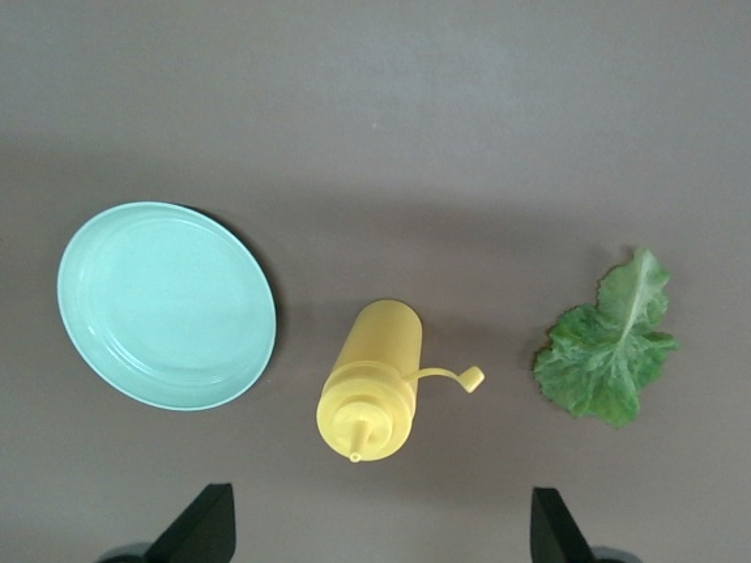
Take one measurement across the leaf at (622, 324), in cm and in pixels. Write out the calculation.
True span ≈ 16.0 cm
Endpoints: (569, 411), (659, 264)
Span in the image = √((659 - 569)² + (411 - 264)²) = 172 px
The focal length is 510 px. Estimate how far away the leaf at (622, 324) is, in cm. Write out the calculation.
Distance from the camera = focal length × true span / span in the image = 510 × 16.0 / 172 = 47.4 cm
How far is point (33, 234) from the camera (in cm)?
45.9
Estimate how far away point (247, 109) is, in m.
0.416
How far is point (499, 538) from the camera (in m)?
0.555
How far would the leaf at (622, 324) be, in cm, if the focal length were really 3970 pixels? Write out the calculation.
Distance from the camera = focal length × true span / span in the image = 3970 × 16.0 / 172 = 369.3 cm
